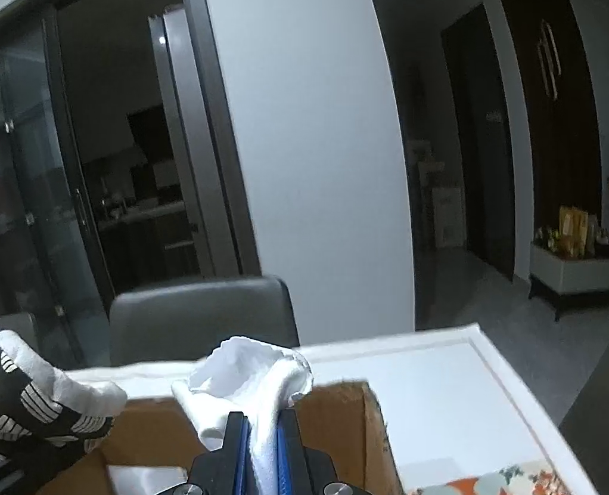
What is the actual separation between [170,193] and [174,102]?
7.292 feet

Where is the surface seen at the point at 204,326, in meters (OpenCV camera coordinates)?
(-0.172, 0.134, 0.607)

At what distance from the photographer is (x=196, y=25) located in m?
1.17

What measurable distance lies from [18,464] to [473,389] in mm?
469

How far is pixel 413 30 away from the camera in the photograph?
3.08m

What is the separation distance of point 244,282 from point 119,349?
0.28 metres

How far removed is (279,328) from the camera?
590 millimetres

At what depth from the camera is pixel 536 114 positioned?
1.91 m

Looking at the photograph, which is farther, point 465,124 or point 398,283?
point 465,124

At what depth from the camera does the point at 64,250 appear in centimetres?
150.0

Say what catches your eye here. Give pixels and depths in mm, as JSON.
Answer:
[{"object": "cardboard box", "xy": [379, 439], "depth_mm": 178}, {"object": "white cloth", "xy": [248, 385], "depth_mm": 135}, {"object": "table", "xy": [493, 391], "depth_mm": 400}]

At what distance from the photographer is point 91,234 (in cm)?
144.6

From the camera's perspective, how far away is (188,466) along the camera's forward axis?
0.796ft

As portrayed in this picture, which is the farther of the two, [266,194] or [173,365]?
[266,194]

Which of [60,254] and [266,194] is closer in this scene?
[266,194]

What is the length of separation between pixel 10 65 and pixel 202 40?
3.524 ft

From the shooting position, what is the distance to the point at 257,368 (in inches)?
5.47

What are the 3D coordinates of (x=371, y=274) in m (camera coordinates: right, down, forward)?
(0.259, 0.099, 1.407)
